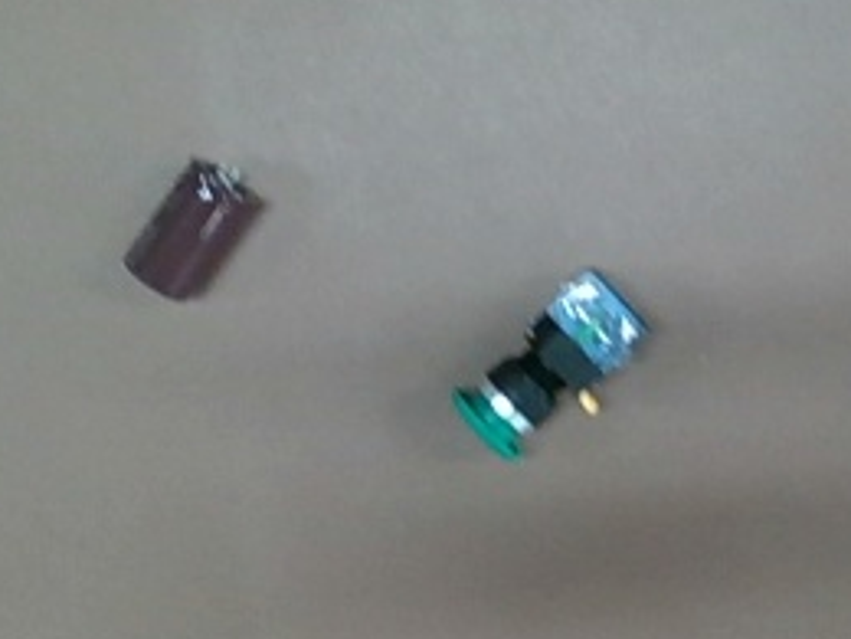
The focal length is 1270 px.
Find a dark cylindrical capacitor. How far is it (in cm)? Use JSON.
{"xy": [207, 214], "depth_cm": 49.4}
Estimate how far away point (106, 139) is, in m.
0.515
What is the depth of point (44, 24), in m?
0.509
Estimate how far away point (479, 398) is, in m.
0.501
